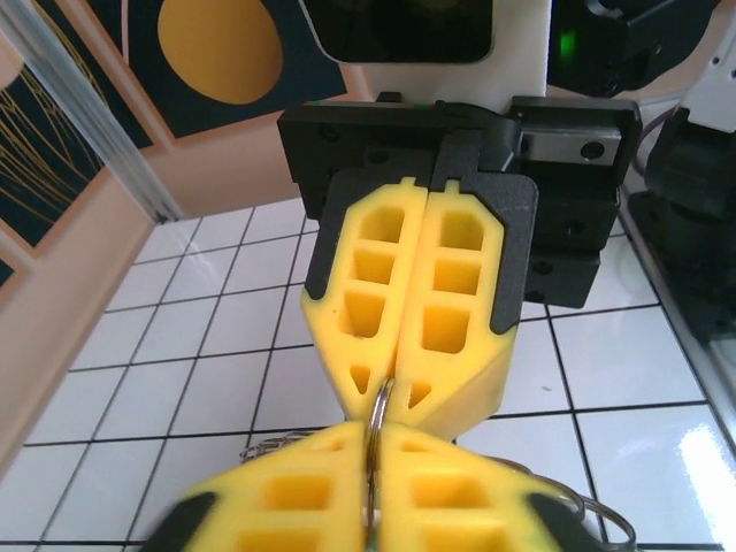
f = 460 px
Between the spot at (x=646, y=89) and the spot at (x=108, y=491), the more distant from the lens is the spot at (x=646, y=89).
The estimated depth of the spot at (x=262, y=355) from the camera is 516 mm.
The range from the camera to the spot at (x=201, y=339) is 563 mm.
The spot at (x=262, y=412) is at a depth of 464 mm.
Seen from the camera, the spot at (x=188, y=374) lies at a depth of 529 mm.
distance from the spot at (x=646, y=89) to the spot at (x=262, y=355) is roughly 634 mm
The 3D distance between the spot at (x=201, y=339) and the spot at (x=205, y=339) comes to 5 mm.
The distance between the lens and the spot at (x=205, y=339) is 561 mm.
